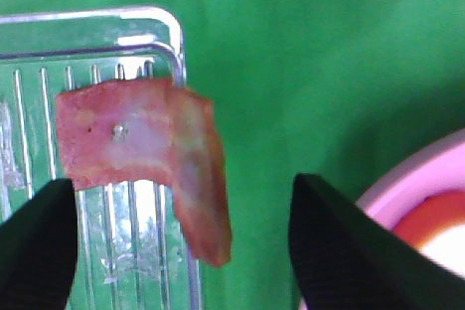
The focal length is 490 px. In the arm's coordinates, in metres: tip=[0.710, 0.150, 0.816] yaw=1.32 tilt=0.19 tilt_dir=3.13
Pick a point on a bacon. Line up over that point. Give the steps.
Bacon: at (143, 149)
Where the gripper would land: (181, 201)
Offset right in the picture ≈ -0.018 m
Offset up in the picture ≈ -0.011 m (as if seen from straight overhead; perspective puts the point's pixel above the landing spot)
Picture right, in the arm's axes = (cos(yaw), sin(yaw)) = (cos(1.32), sin(1.32)) = (0.248, 0.969)
Picture up, in the arm's axes = (-sin(yaw), cos(yaw)) = (-0.969, 0.248)
Move = offset right * picture right + offset up * picture up = -0.018 * (0.248, 0.969) + (-0.011) * (-0.969, 0.248) = (0.006, -0.020) m
Goal = tip + move = (0.710, 0.150) + (0.006, -0.020) = (0.716, 0.130) m
Length of the move = sqrt(0.006^2 + (-0.020)^2) = 0.021 m
Lined up before the move (within 0.02 m)? 0.021 >= 0.02, so no
